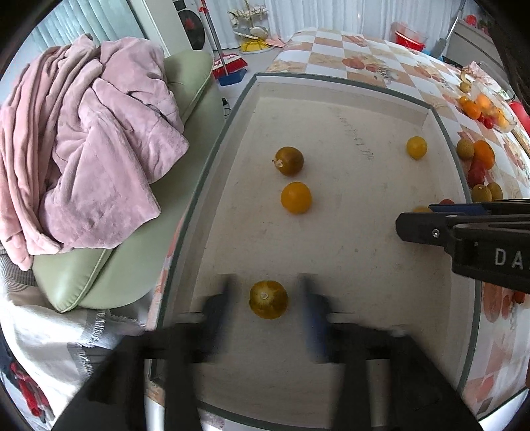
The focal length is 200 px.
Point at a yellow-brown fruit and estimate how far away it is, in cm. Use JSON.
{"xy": [268, 299], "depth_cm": 10.8}
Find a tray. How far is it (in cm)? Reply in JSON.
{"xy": [331, 83], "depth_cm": 17.1}
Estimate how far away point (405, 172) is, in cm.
14.9
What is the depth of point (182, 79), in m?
0.494
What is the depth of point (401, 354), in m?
0.050
